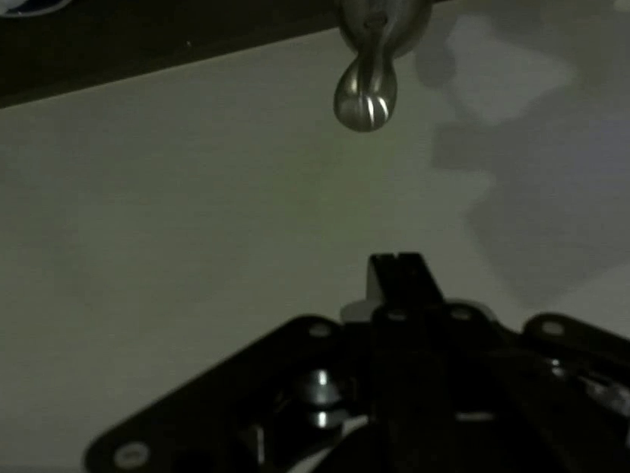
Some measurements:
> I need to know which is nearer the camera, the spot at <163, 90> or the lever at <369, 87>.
the lever at <369, 87>
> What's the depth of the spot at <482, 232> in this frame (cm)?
~37.0 centimeters
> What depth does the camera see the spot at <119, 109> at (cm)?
~46.5 centimeters
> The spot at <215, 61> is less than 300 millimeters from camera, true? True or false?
false
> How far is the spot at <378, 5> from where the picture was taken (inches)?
~10.9 inches
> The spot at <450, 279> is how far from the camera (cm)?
~37.2 centimeters
